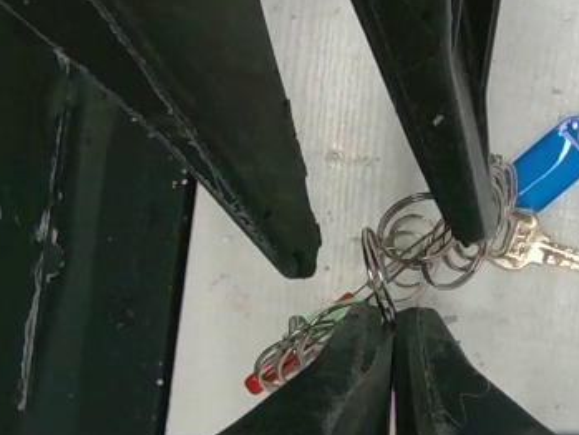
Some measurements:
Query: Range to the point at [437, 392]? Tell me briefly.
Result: Measured from the camera, the point at [437, 392] is 92 mm away.
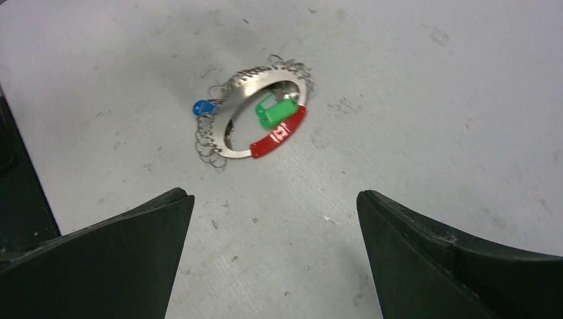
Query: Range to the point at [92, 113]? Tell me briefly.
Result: Measured from the camera, the point at [92, 113] is 392 mm away.
